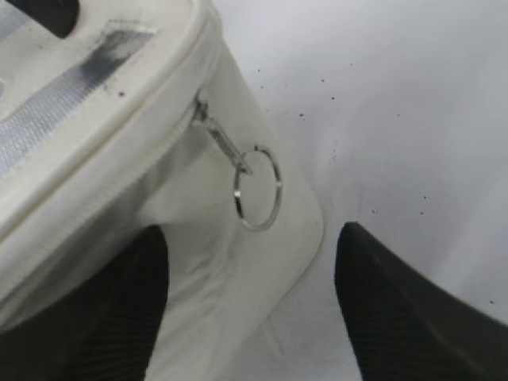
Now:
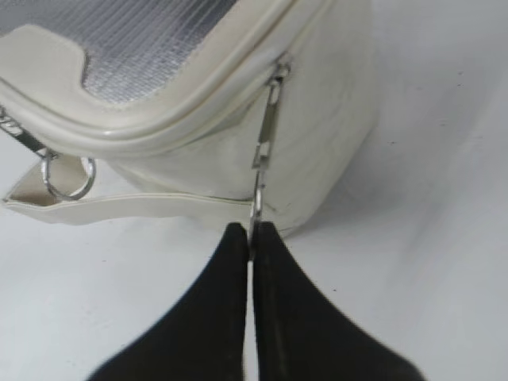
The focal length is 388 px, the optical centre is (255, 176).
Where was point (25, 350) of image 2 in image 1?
out of view
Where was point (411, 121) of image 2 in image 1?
hidden
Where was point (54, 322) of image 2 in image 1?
out of view
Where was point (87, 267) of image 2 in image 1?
out of view
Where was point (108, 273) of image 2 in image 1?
out of view
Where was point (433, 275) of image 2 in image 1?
out of view
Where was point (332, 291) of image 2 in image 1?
out of view
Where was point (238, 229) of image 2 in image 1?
on the gripper
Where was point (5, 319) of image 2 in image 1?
out of view
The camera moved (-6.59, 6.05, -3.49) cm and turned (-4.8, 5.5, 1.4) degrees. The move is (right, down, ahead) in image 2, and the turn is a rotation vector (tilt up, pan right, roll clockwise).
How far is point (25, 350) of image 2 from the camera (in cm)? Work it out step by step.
In image 1: out of view, so can't triangulate
Estimated depth ≈ 27.3 cm
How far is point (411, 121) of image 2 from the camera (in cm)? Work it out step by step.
In image 1: hidden, so can't triangulate
Estimated depth ≈ 25.6 cm
